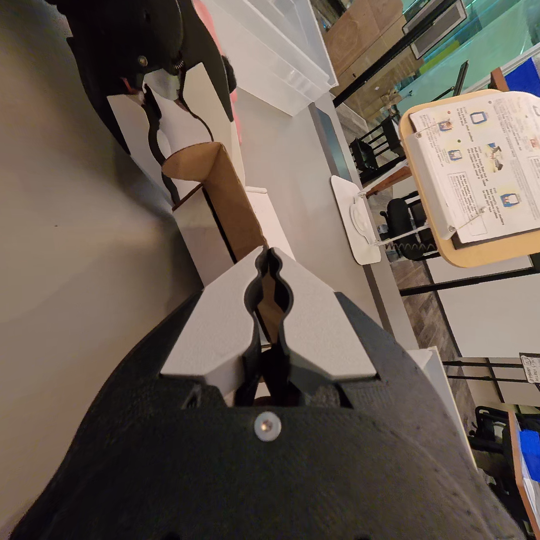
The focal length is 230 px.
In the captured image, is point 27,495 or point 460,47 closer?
point 27,495

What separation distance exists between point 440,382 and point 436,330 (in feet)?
12.967

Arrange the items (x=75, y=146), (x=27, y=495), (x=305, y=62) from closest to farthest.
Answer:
(x=27, y=495)
(x=75, y=146)
(x=305, y=62)

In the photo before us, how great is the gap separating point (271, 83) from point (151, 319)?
1.399ft

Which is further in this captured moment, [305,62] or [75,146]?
[305,62]

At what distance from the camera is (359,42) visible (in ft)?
8.455

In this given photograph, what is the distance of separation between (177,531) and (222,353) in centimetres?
3.7

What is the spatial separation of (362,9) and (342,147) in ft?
10.614

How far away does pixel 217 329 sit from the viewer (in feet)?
0.254

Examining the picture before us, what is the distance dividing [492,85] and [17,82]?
75.05 inches

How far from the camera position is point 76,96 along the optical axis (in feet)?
0.684

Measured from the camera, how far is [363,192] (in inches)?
23.12

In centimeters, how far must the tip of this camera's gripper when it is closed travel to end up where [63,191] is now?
17.7

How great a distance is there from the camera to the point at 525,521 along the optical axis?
1488mm

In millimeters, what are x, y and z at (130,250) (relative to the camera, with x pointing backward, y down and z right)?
(-206, -18, -126)

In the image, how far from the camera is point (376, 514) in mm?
38

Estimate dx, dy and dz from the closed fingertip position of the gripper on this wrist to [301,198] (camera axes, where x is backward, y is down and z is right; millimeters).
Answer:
(-275, -119, 59)

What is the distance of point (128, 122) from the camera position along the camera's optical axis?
0.182 m

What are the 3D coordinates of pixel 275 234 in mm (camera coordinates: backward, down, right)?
(-278, -44, 7)

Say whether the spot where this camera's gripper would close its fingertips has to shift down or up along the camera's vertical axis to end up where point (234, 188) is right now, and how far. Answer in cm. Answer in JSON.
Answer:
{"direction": "up", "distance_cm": 4.1}

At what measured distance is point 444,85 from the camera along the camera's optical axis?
376.4cm

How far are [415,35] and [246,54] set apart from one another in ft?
5.720

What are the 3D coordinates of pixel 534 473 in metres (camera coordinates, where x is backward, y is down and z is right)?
(-1.588, 1.426, 1.854)

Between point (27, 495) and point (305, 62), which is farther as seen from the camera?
point (305, 62)

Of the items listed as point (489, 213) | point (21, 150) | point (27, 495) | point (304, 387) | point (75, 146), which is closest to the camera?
point (304, 387)

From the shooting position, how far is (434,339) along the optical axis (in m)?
3.344

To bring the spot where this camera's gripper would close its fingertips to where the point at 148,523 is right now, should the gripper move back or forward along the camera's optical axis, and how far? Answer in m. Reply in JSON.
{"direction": "back", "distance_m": 0.115}
